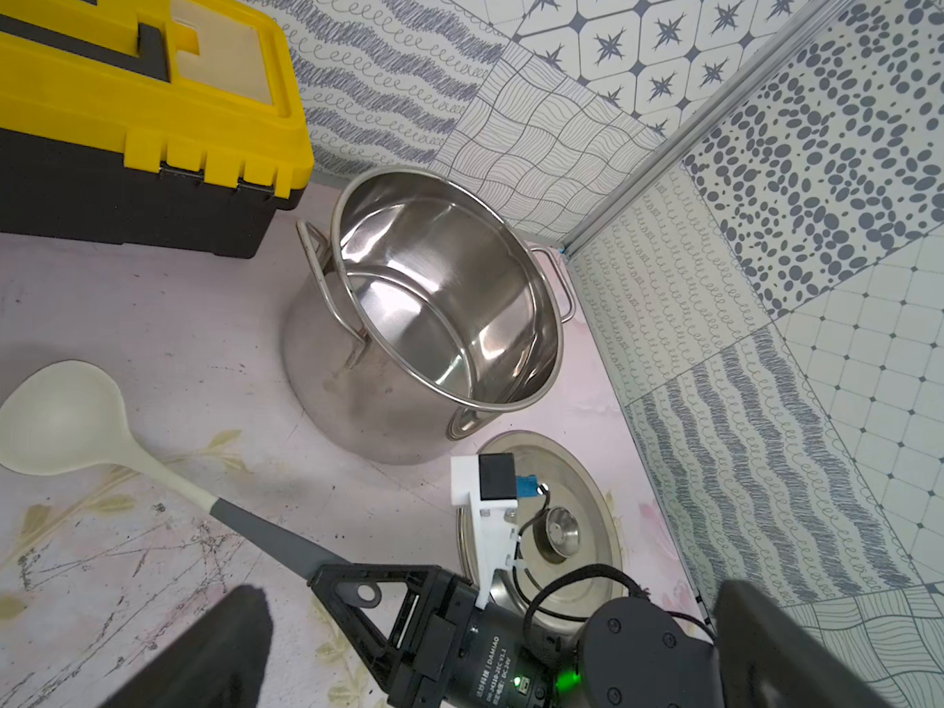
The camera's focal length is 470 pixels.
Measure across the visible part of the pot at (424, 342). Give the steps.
Actual size ≈ 29.7 cm
Edges: (288, 379), (524, 245)
Size in pixels = √((524 - 288)² + (379 - 245)²) = 271 px
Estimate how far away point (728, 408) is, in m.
0.765
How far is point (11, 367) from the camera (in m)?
0.356
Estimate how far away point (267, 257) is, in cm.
53.7
